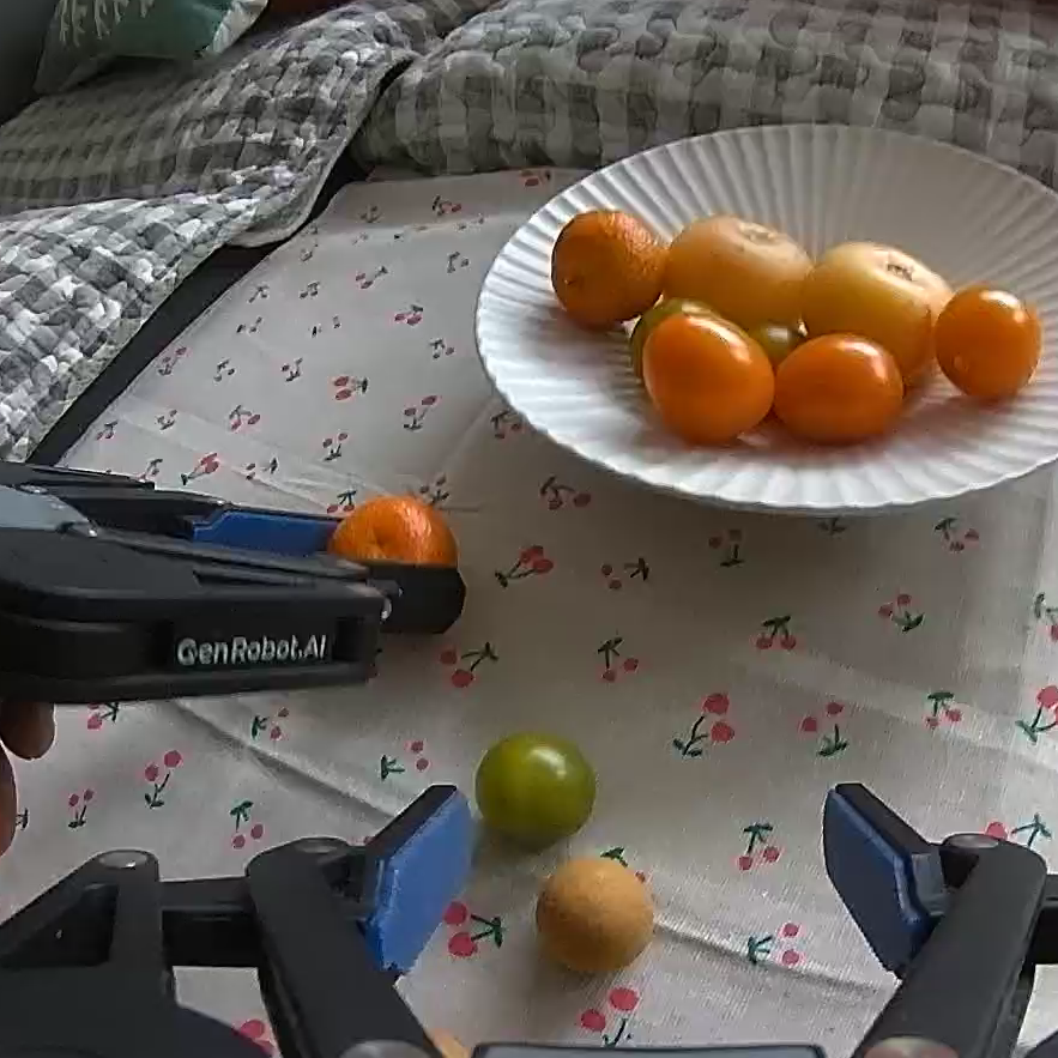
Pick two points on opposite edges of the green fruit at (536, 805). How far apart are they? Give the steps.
True size ≈ 2.7 cm
Edges: (536, 733), (536, 848)
Size in the image = 848 − 733 = 115 px
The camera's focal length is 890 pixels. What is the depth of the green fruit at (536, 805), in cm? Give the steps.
Depth = focal length × true size ÷ size in the image = 890 × 2.7 ÷ 115 = 20.9 cm
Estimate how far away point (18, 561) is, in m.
0.12
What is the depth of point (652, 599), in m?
0.25
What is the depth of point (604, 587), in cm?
25.3
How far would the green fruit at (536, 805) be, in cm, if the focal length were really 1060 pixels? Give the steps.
Depth = focal length × true size ÷ size in the image = 1060 × 2.7 ÷ 115 = 24.9 cm
